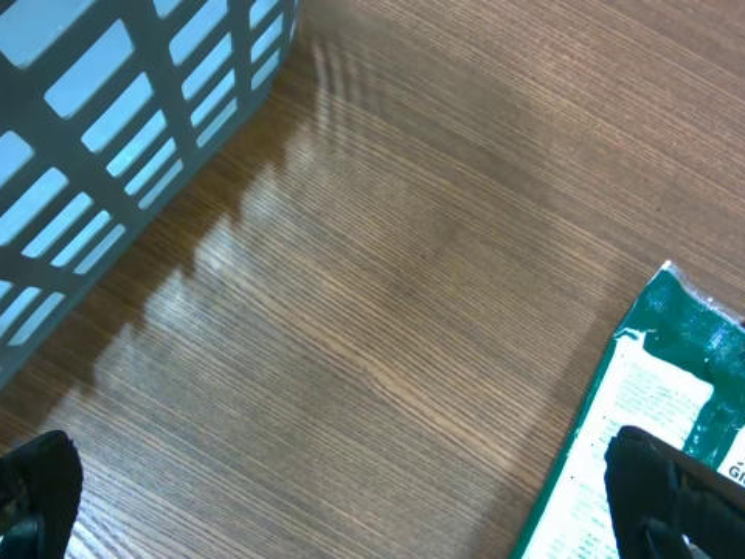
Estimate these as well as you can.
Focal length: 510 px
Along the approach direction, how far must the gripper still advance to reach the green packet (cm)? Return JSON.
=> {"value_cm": 13.8}
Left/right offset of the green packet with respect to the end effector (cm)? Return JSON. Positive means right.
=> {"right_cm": 18.4}
